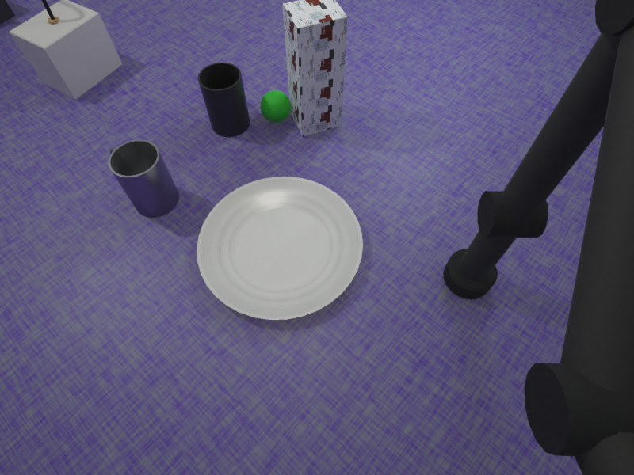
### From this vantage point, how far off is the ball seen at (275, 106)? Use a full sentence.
The ball seen at (275, 106) appears at a camera distance of 751 mm.

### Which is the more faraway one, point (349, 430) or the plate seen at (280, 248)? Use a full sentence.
When point (349, 430) and the plate seen at (280, 248) are compared by camera distance, the farther is the plate seen at (280, 248).

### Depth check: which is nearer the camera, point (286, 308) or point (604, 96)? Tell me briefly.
Depth-wise, of point (286, 308) and point (604, 96), the nearer is point (604, 96).

